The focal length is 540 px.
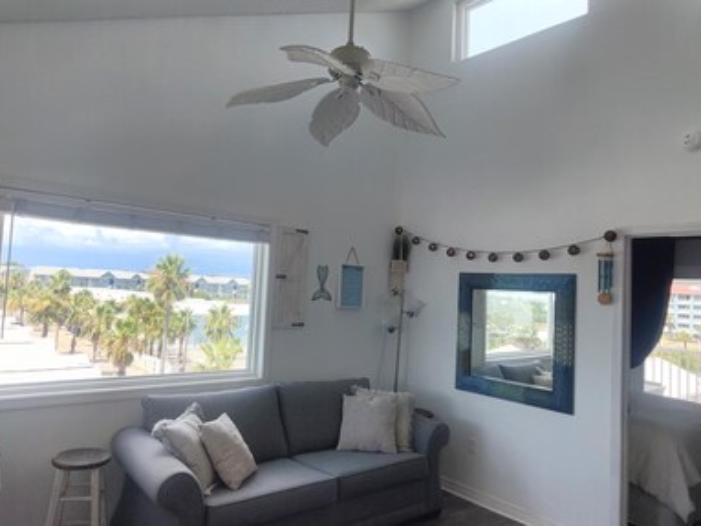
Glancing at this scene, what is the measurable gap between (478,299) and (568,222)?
924mm

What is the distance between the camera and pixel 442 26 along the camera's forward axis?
4771 millimetres

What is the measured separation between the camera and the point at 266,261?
414 cm

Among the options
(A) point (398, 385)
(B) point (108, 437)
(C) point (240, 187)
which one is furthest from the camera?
(A) point (398, 385)

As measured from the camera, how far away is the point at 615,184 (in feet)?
11.8

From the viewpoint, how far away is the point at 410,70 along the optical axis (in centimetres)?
205

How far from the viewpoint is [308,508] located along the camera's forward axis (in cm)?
307

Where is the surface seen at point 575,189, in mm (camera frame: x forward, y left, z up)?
(3809, -1556, 509)

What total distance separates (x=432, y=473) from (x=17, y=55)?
3699mm

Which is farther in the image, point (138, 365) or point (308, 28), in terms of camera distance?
point (308, 28)

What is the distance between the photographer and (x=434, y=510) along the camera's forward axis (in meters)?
3.84

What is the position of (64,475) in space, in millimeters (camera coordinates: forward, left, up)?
(2901, 1568, -1163)

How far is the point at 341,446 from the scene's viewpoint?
3.81 meters

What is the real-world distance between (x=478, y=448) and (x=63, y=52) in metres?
3.95

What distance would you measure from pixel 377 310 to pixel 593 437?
1.98m

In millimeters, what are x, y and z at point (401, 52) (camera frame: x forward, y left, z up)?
(5036, -468, 1956)

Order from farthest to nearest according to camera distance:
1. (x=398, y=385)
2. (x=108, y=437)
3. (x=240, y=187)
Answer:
(x=398, y=385) > (x=240, y=187) > (x=108, y=437)

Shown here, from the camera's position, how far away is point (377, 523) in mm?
3468

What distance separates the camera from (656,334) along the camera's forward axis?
500 cm

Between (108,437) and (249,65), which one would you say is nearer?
(108,437)

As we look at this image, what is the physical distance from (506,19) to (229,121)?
2.43m

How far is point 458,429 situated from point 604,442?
3.80ft

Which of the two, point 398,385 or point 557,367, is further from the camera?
point 398,385
